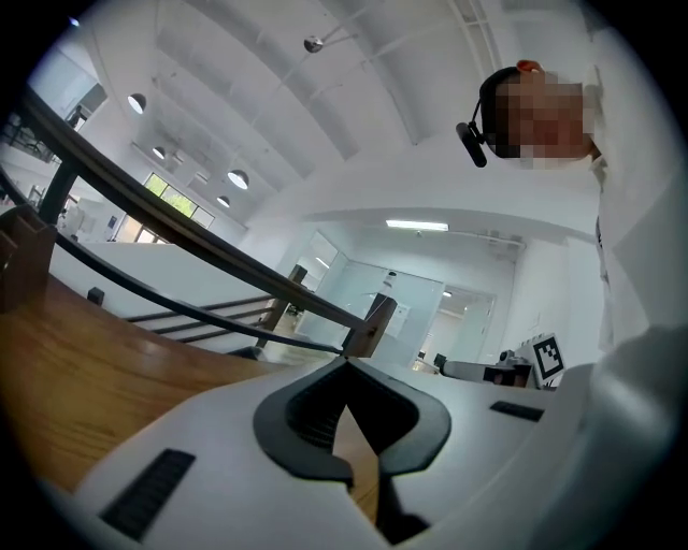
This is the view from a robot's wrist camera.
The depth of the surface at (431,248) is 10 ft.
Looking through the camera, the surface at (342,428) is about 1 ft away.
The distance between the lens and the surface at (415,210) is 5 ft.
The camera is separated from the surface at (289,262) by 10 ft.
